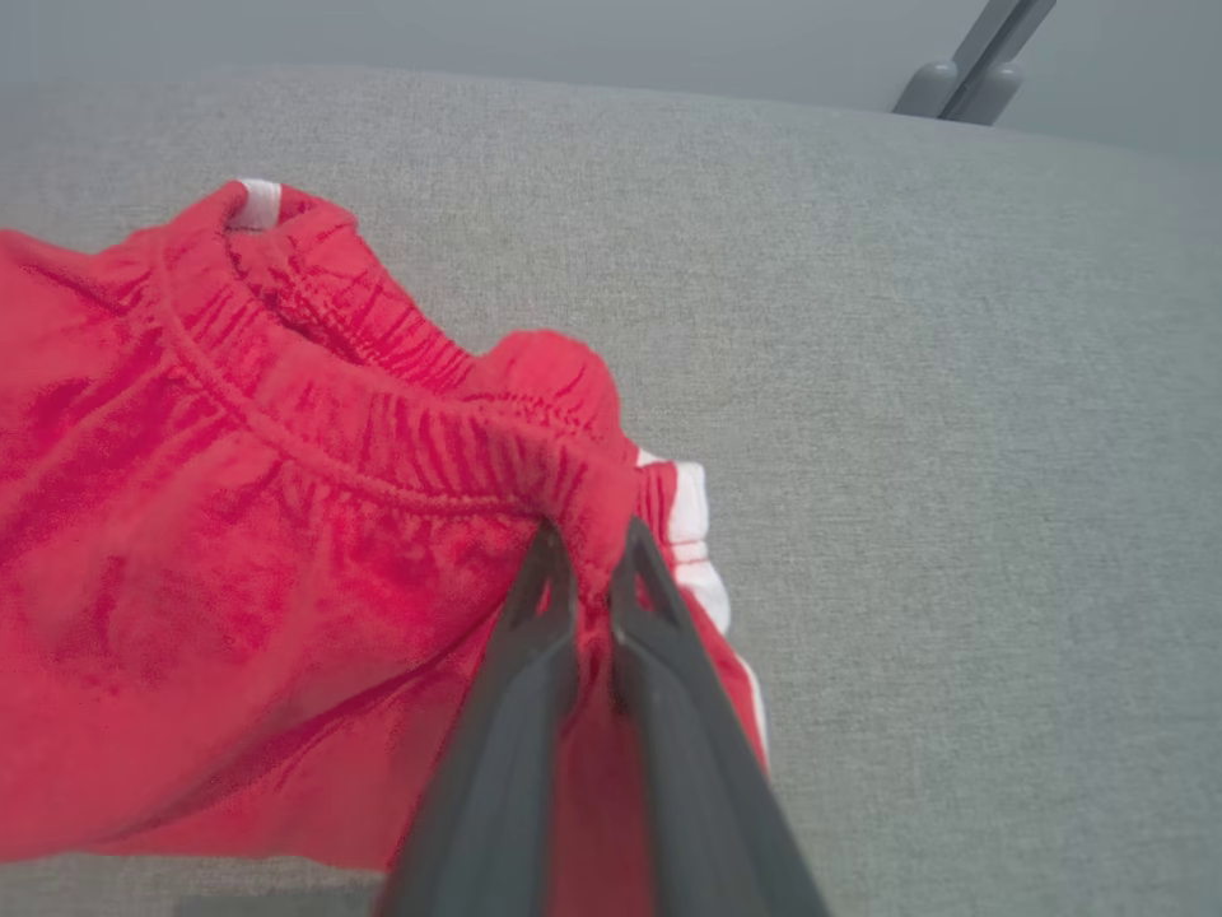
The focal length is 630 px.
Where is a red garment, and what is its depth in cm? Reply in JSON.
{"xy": [176, 494], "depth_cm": 13.4}
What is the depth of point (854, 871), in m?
0.16
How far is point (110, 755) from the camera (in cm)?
12.7
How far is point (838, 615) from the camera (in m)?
0.19
